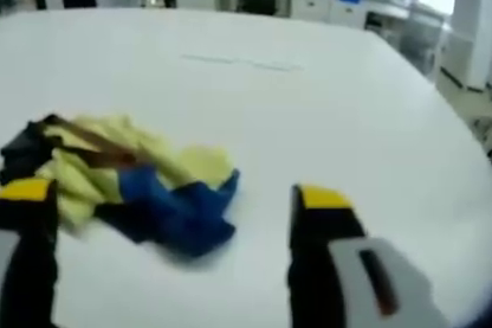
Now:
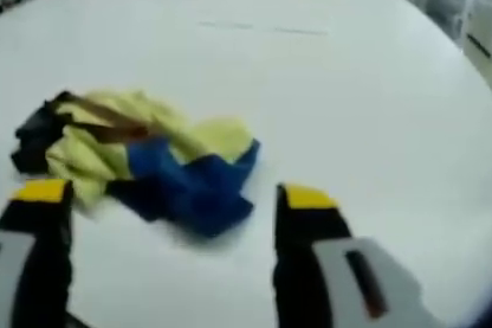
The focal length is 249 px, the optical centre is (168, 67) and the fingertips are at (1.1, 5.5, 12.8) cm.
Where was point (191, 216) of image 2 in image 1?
[178, 237]
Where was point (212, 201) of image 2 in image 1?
[197, 224]
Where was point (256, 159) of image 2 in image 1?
[236, 187]
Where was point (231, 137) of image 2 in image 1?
[213, 166]
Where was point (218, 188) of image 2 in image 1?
[202, 212]
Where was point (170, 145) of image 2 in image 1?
[157, 172]
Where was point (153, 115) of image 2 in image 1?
[139, 142]
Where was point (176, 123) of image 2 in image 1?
[162, 151]
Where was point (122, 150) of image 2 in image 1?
[113, 175]
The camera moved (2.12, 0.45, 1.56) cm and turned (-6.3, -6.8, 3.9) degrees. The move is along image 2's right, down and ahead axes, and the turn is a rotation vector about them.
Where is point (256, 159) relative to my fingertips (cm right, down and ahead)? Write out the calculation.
In image 1: (236, 187)
Lens distortion: too large to triangulate
Depth ≈ 21.1 cm
Right of the camera ≈ 8.1 cm
Down from the camera ≈ 8.6 cm
Offset = (right, down, depth) − fingertips = (8.1, 8.6, 21.1) − (1.1, 5.5, 12.8) = (7.0, 3.1, 8.3) cm
Between the fingers? no
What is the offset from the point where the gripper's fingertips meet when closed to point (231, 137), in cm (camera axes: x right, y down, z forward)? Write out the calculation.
In image 1: (213, 166)
Lens distortion: small
With the camera's turn undone = (213, 166) rotated by (6.3, 6.8, -3.9) degrees = (248, 134)
Parallax in x = 248 − 231 = 17 px
Pixels from centre = 248 − 168 = 80 px
Depth = (focal length × move right − pixels from centre × move ahead) / parallax = (249 × 2.12 − 80 × 1.56) / 17 = (527.88 − 124.8) / 17 = 403.08 / 17 = 23.7 cm
Right of the camera ≈ 6.2 cm
Down from the camera ≈ 7.1 cm
Offset = (right, down, depth) − fingertips = (6.2, 7.1, 23.7) − (1.1, 5.5, 12.8) = (5.1, 1.6, 10.9) cm
Between the fingers? no
